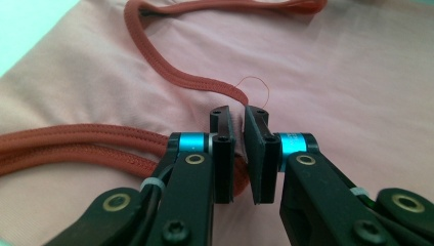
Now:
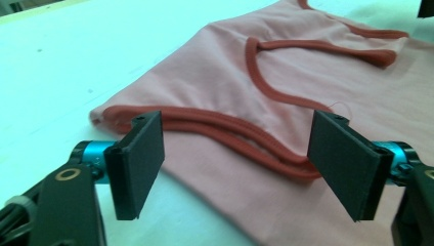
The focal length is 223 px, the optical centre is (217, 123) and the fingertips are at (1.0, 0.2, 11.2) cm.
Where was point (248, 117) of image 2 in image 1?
[136, 122]
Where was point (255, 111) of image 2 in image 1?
[144, 110]
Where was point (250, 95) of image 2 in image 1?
[139, 88]
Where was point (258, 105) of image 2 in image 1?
[154, 97]
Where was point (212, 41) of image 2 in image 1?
[85, 16]
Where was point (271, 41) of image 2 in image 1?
[176, 4]
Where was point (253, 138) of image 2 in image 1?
[149, 150]
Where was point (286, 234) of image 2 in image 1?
out of view
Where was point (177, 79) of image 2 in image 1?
[28, 79]
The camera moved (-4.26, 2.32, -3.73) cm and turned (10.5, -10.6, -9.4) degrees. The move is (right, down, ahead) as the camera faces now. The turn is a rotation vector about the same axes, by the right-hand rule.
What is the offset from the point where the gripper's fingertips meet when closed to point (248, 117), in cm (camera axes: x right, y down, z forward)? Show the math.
Match in image 1: (136, 122)
Lens distortion: small
With the camera's turn undone = (136, 122) rotated by (-10.5, 10.6, 9.4) degrees = (177, 153)
Shift in x = 177 − 248 = -71 px
Pixels from centre = 177 − 217 = -40 px
Depth = (focal length × move right − pixels from centre × move ahead) ÷ shift = (223 × (-4.26) − (-40) × (-3.73)) ÷ (-71) = (-949.98 − 149.2) ÷ (-71) = -1099.18 ÷ (-71) = 15.5 cm
Right of the camera = (x − centre x) × depth ÷ focal length = (248 − 217) × 15.5 ÷ 223 = 2.2 cm
Down from the camera = (y − centre y) × depth ÷ focal length = (117 − 123) × 15.5 ÷ 223 = -0.4 cm
Offset = (right, down, depth) − fingertips = (2.2, -0.4, 15.5) − (1.0, 0.2, 11.2) = (1.2, -0.6, 4.3) cm
If I closed now, would that point be between the fingertips? no
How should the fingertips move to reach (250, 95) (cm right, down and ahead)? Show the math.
Match in image 1: (139, 88)
Lens distortion: small
With the camera's turn undone = (139, 88) rotated by (-10.5, 10.6, 9.4) degrees = (187, 121)
Shift in x = 187 − 250 = -63 px
Pixels from centre = 187 − 217 = -30 px
Depth = (focal length × move right − pixels from centre × move ahead) ÷ shift = (223 × (-4.26) − (-30) × (-3.73)) ÷ (-63) = (-949.98 − 111.9) ÷ (-63) = -1061.88 ÷ (-63) = 16.9 cm
Right of the camera = (x − centre x) × depth ÷ focal length = (250 − 217) × 16.9 ÷ 223 = 2.5 cm
Down from the camera = (y − centre y) × depth ÷ focal length = (95 − 123) × 16.9 ÷ 223 = -2.1 cm
Offset = (right, down, depth) − fingertips = (2.5, -2.1, 16.9) − (1.0, 0.2, 11.2) = (1.5, -2.3, 5.7) cm
If I closed now, would that point be between the fingertips? no
